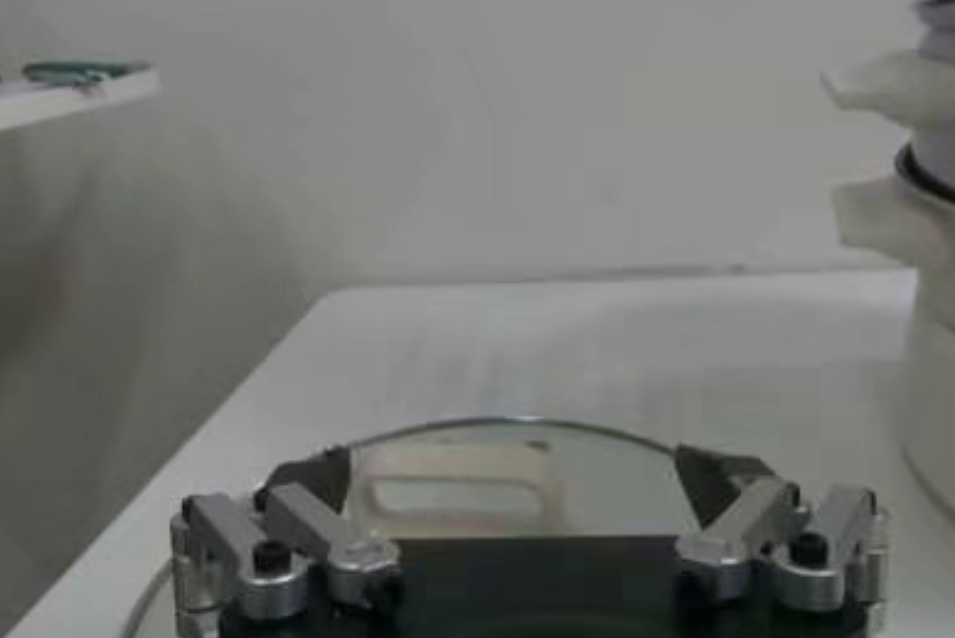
**Question:** To grasp the handle at 889,225, what opening width is needed? A rough figure will do.
**Answer:** 1 inch

**Question:** How far into the scene is the handle at 889,225, counting from the camera? A rough figure will do.
**Answer:** 14 inches

